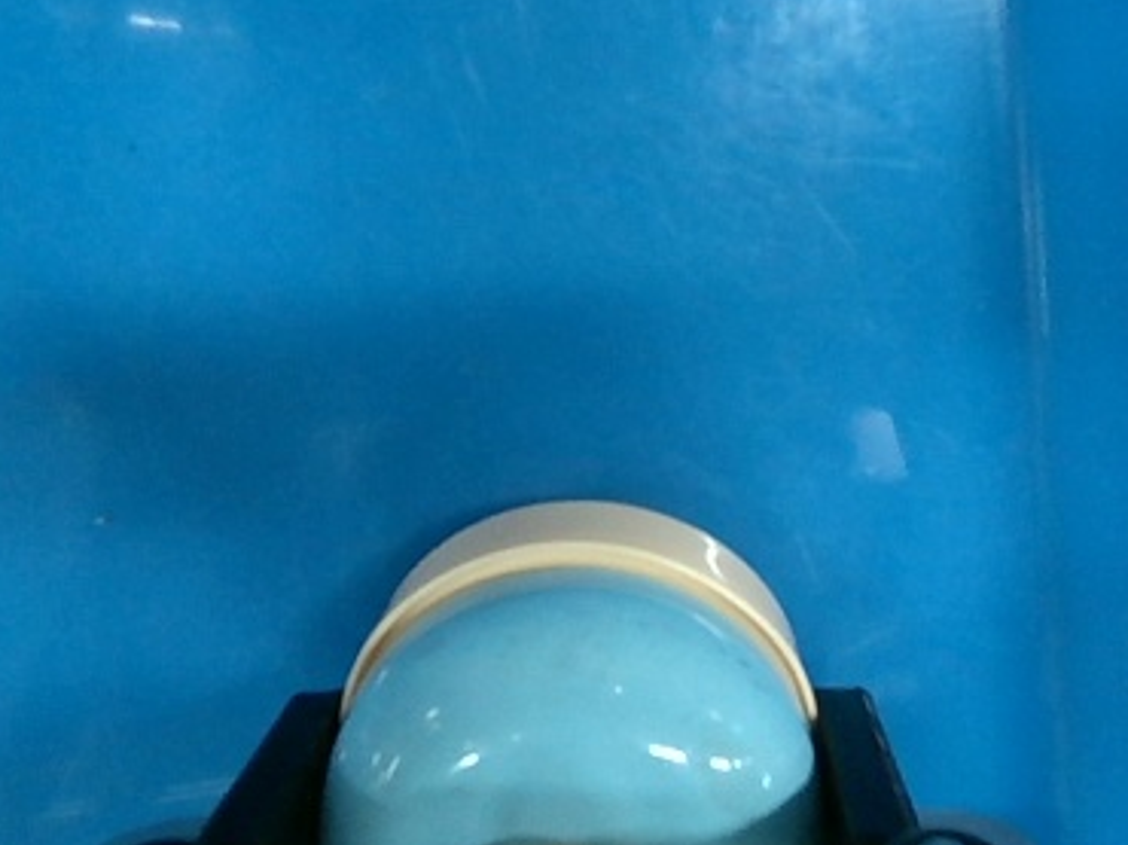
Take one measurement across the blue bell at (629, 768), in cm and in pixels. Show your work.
Real size ~ 5.3 cm
Opposite edges: (330, 768), (815, 768)
Size in pixels = 815 - 330 = 485 px
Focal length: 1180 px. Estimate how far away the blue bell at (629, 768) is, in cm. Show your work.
Distance from the camera = focal length * real size / size in pixels = 1180 * 5.3 / 485 = 12.9 cm
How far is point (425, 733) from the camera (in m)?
0.122
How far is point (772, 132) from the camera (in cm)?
15.9
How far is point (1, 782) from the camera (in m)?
0.174
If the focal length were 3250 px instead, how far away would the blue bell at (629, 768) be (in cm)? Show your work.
Distance from the camera = focal length * real size / size in pixels = 3250 * 5.3 / 485 = 35.5 cm
